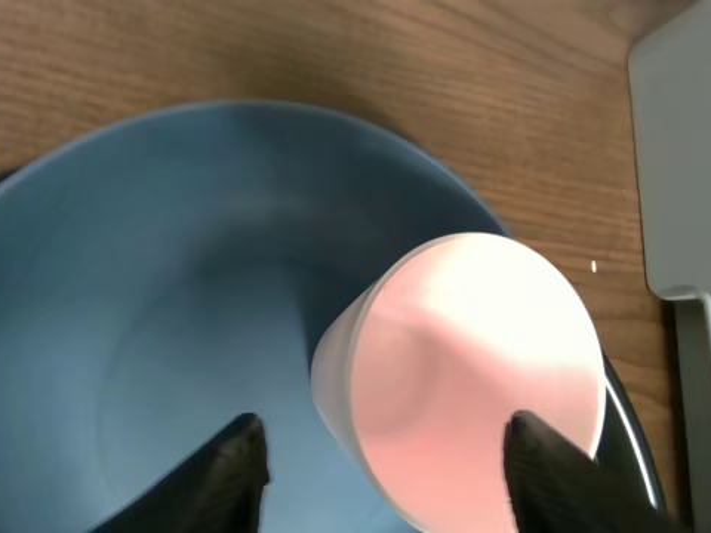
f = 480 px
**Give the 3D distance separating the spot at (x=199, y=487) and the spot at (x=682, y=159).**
11.2 in

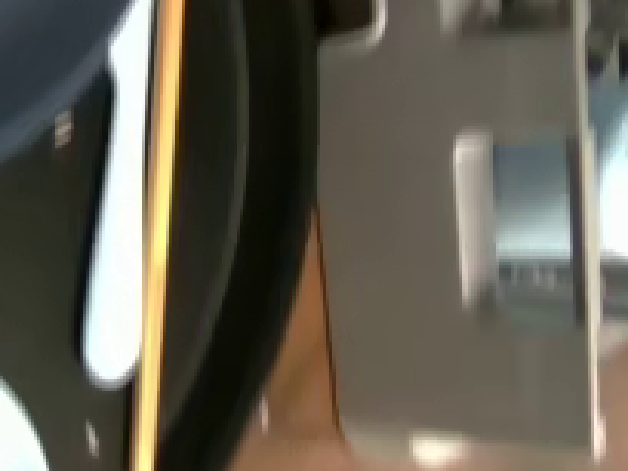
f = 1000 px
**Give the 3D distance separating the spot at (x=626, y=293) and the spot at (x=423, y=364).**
7.2 in

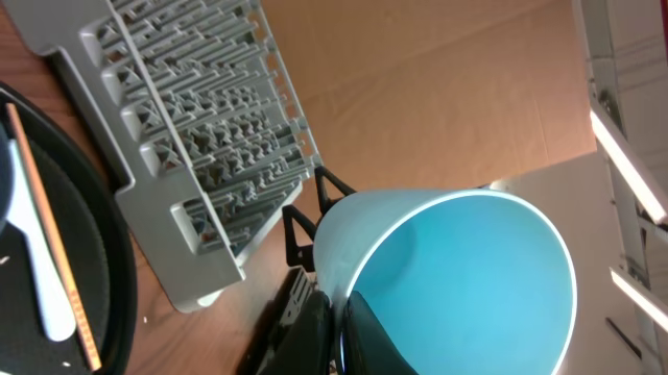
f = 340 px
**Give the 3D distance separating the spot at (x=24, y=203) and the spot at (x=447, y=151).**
35.5 in

